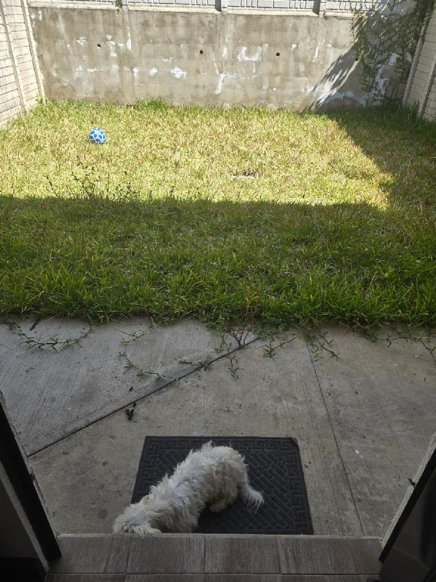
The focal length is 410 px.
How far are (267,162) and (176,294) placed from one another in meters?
3.56

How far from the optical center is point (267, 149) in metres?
6.71

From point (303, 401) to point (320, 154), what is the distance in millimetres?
5073

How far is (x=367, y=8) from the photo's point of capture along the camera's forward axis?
841 cm

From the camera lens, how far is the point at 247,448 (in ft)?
7.44

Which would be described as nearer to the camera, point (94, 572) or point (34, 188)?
point (94, 572)

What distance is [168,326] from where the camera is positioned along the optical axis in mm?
3204

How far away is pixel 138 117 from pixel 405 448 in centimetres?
771

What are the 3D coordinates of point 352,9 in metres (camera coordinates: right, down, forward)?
(2.73, -5.70, 8.41)

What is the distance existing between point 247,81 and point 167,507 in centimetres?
914

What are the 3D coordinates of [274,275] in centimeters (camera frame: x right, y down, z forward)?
(50, -14, 369)

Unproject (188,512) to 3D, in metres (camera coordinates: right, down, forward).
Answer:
(-0.13, 0.95, 1.78)

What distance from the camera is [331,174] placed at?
5.93 metres

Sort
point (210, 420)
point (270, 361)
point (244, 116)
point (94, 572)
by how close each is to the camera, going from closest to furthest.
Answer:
point (94, 572), point (210, 420), point (270, 361), point (244, 116)

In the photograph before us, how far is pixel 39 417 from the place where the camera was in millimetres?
2437

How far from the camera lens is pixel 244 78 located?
897 cm

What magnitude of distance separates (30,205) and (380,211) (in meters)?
4.05

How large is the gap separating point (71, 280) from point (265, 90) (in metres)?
7.51

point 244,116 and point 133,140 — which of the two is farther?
point 244,116

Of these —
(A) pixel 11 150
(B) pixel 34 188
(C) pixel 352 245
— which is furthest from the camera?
(A) pixel 11 150

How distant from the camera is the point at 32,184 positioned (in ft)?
17.3

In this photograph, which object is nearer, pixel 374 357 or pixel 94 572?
pixel 94 572

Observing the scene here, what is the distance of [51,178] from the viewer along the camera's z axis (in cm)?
548
